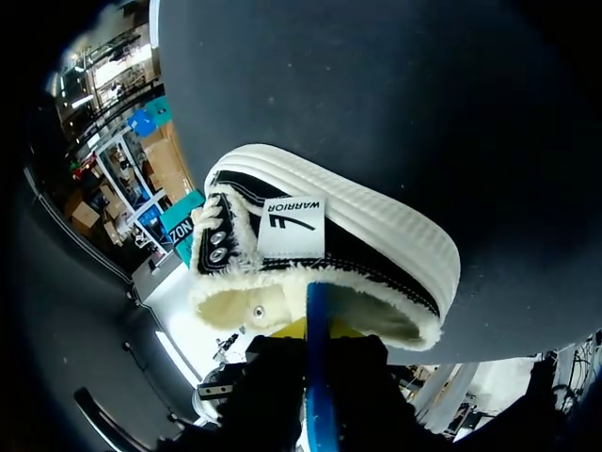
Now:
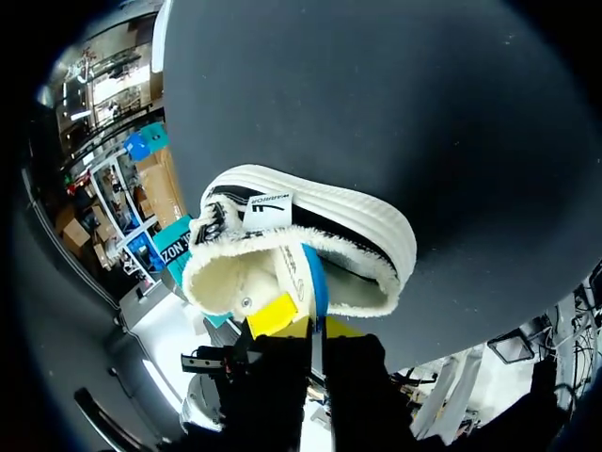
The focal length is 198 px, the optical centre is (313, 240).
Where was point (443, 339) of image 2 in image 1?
[462, 350]
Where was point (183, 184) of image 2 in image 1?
[189, 159]
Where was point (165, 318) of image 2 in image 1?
[177, 288]
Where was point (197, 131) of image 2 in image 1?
[197, 105]
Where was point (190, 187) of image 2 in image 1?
[196, 163]
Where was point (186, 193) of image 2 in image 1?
[193, 169]
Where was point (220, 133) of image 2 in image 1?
[223, 106]
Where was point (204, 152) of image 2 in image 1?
[207, 127]
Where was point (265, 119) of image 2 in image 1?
[278, 89]
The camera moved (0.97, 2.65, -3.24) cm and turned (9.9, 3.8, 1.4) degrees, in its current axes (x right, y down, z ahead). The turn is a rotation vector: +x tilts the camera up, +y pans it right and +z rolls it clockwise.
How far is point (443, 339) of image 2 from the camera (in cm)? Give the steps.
Match in image 1: (462, 350)
Lens distortion: too large to triangulate
Estimated depth ≈ 15.5 cm
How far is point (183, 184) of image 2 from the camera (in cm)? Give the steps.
Match in image 1: (189, 159)
Lens distortion: too large to triangulate
Estimated depth ≈ 42.5 cm
